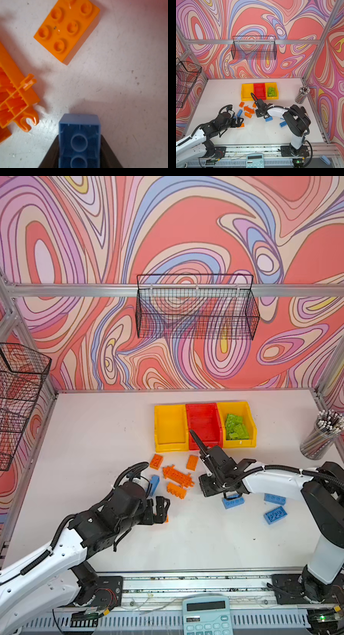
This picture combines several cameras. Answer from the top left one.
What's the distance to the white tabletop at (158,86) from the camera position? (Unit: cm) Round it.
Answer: 9 cm
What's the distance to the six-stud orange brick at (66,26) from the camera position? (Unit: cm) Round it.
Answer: 7 cm
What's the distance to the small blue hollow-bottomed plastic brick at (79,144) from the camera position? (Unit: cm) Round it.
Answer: 8 cm
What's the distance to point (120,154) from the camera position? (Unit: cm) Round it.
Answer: 10 cm
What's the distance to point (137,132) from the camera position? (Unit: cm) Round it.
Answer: 10 cm
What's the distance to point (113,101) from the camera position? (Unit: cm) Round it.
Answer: 10 cm
